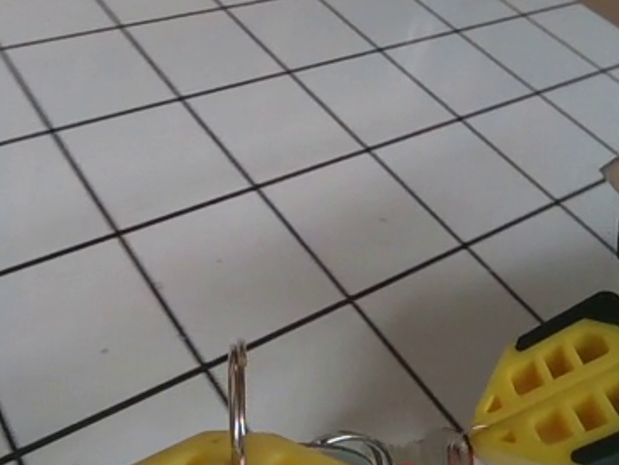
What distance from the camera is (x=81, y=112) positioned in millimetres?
452

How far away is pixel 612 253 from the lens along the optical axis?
490mm

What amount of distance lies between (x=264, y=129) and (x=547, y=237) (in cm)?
20.8

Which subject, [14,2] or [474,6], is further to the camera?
[474,6]

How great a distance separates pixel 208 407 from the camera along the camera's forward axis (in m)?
0.332

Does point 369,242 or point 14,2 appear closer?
point 369,242

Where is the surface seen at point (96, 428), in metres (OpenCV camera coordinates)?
(-0.100, 0.092, 0.310)

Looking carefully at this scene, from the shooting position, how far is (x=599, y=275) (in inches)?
18.49

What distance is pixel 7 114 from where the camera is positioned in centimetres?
43.4

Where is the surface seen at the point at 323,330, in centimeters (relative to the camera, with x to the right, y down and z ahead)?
(0.7, 5.4, 38.2)

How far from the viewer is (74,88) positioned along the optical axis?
1.539 feet

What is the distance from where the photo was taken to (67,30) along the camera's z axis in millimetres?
513

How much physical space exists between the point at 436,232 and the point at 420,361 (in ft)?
0.344

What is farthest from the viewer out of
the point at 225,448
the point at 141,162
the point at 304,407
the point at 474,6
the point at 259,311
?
the point at 474,6

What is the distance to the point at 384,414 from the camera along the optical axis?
35.7 centimetres

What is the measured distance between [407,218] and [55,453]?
266mm

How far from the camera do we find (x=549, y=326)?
0.250m

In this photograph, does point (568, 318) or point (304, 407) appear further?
point (304, 407)

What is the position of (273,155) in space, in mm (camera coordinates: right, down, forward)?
(-26, -54, 472)

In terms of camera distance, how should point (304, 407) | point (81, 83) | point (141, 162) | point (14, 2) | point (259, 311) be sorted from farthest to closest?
1. point (14, 2)
2. point (81, 83)
3. point (141, 162)
4. point (259, 311)
5. point (304, 407)

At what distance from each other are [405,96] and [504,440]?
1.197 feet

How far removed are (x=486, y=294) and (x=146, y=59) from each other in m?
0.300

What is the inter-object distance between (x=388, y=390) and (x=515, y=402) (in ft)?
0.422
